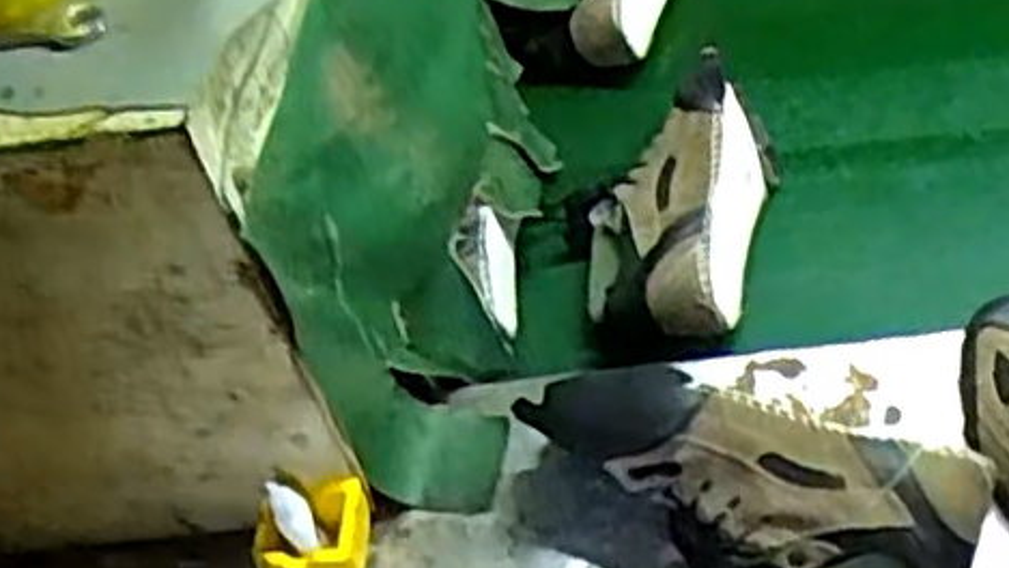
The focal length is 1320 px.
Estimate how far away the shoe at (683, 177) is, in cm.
104.6
